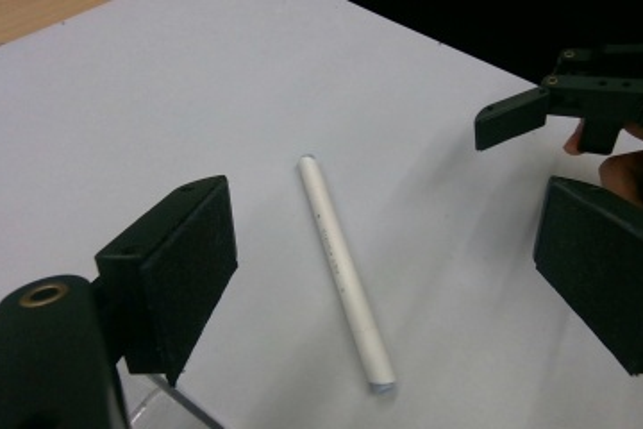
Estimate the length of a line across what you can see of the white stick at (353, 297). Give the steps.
Physical size: about 14.6 cm
Edge pixels: (305, 156), (386, 391)
Size in pixels = sqrt((386 - 305)^2 + (391 - 156)^2) = 249 px
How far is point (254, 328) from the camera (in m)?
0.20
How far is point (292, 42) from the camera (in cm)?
34.0
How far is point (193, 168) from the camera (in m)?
0.25
